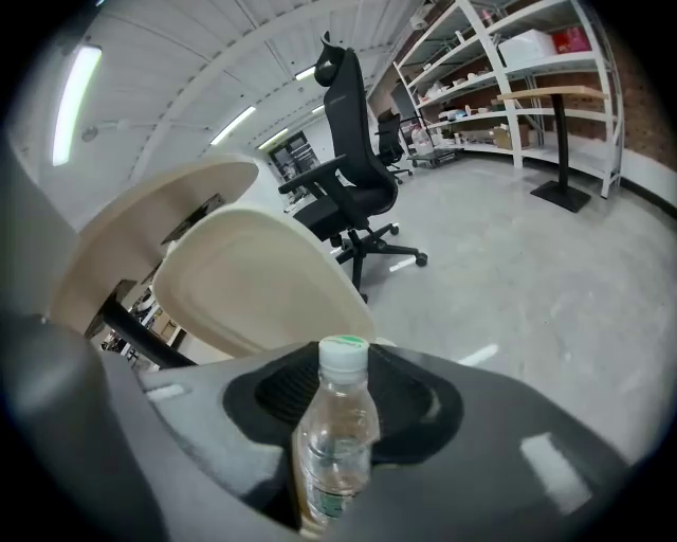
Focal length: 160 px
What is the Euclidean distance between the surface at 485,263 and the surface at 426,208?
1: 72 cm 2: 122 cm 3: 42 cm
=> 1: 72 cm
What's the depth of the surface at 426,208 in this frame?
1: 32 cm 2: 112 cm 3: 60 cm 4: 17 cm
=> 2: 112 cm
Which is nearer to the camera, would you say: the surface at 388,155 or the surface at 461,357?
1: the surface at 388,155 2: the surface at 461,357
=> 2: the surface at 461,357
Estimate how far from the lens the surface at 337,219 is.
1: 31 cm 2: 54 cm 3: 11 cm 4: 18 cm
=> 2: 54 cm
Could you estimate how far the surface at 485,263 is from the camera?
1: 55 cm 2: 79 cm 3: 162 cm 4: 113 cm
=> 1: 55 cm
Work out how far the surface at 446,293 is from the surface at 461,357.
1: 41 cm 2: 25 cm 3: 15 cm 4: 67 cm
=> 2: 25 cm
